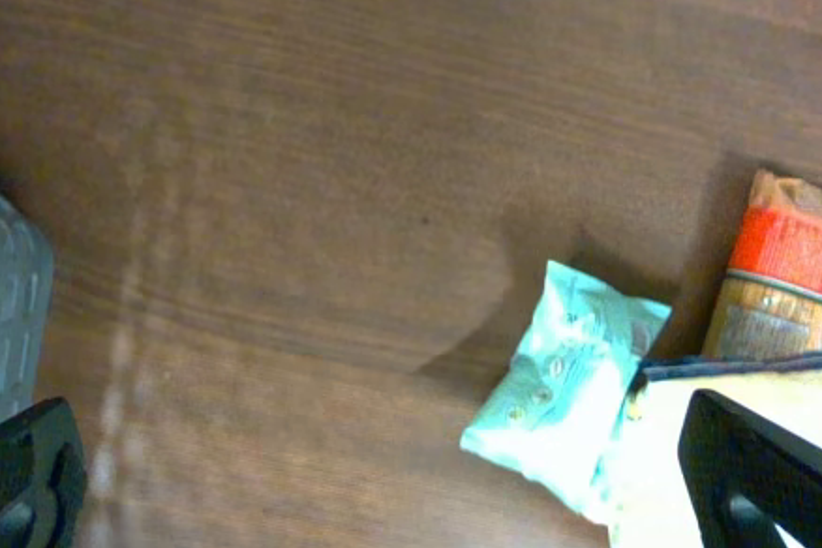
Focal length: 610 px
Left or right of the gripper: the pasta package @ <809, 259>?
A: left
B: right
B

Exercise: find the lateral displacement from the fingertips to the teal packet.
A: 86 millimeters right
B: 86 millimeters left
A

Homework: in the wrist camera image, how far above or below the gripper axis is the teal packet?
A: 183 millimeters down
B: 183 millimeters up
A

would 100 millimeters of forward travel leave the gripper short of the teal packet
A: Yes
B: No
A

Give the along-axis distance from the fingertip plane to the pasta package @ <809, 259>.
A: 235 millimeters
B: 107 millimeters
A

